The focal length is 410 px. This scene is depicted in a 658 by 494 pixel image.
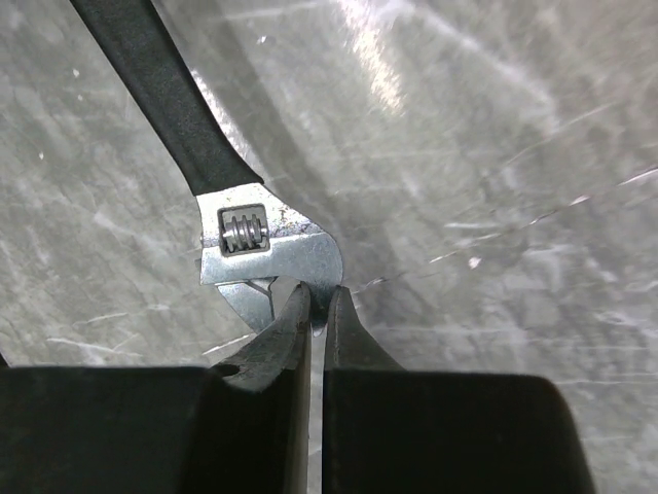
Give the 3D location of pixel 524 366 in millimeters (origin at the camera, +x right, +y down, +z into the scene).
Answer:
(97, 63, 207)

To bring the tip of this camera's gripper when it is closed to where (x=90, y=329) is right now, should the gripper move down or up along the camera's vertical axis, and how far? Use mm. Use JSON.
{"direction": "down", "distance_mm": 27}

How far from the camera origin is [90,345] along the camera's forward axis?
0.715 ft

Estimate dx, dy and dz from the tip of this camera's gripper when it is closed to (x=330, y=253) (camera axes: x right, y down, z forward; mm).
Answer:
(3, -15, -9)

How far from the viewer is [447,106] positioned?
18.3 cm

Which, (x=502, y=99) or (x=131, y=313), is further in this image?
(x=131, y=313)

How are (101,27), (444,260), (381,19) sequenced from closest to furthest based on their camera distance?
(101,27), (381,19), (444,260)

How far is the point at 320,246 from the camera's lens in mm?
139

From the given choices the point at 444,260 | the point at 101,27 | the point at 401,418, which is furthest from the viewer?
the point at 444,260

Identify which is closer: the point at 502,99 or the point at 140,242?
the point at 502,99

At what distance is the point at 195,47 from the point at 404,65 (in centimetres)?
9.5

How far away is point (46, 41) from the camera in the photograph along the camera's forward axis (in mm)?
186

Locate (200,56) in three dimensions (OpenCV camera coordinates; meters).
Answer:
(-0.062, -0.086, 0.183)

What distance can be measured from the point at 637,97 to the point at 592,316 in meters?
0.104

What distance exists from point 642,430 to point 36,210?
335mm

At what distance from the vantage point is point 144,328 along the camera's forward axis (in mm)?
214

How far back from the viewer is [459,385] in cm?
3.3

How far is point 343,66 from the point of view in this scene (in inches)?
7.14

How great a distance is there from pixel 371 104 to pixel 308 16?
0.047 meters

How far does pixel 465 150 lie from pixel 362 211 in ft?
0.181

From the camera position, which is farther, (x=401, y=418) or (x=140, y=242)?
(x=140, y=242)

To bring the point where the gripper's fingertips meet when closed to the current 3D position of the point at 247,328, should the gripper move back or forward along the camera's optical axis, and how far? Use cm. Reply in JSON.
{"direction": "forward", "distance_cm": 6.1}

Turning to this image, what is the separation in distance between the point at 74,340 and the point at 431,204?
0.202 meters

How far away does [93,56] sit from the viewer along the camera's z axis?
186mm

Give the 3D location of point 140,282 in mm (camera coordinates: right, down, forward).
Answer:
(-102, 19, 209)

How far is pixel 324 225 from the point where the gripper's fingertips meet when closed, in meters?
0.055

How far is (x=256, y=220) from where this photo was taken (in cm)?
13.7
